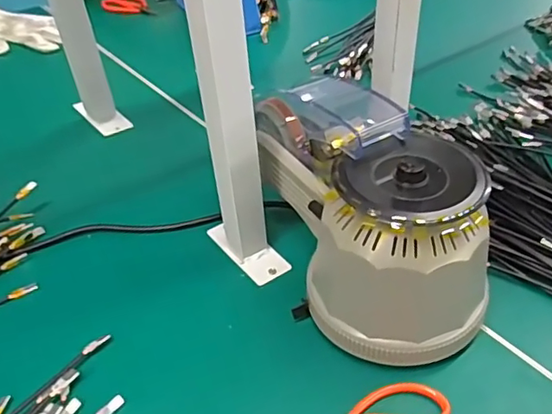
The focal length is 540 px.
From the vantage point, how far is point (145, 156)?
2.443 ft

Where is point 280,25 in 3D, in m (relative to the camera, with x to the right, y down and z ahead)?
(0.014, -0.328, 1.022)

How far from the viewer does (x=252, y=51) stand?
924 millimetres

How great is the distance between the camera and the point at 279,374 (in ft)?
1.449

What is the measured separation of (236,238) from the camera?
0.526 metres

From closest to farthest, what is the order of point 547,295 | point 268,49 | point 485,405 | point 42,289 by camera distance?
point 485,405 → point 547,295 → point 42,289 → point 268,49

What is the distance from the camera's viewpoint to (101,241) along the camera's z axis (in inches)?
23.16

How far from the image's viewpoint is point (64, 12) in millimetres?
693

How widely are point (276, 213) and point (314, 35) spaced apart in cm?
50.5

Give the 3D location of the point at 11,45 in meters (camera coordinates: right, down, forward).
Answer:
(-0.413, -0.253, 0.962)

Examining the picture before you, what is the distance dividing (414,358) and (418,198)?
0.437ft

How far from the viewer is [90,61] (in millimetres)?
730

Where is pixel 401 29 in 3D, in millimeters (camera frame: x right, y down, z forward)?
(119, -165, 506)

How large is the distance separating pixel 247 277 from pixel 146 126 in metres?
0.328

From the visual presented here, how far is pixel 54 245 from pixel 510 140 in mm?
554

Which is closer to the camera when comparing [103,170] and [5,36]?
[103,170]

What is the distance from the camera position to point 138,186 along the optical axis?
70.5 centimetres

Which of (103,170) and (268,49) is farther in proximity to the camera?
(268,49)

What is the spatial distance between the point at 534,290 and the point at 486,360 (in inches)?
3.85

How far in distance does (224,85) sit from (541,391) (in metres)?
0.348

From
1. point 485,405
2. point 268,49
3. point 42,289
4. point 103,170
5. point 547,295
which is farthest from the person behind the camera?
point 268,49

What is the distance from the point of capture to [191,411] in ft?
1.380

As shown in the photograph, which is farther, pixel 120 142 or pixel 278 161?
pixel 120 142
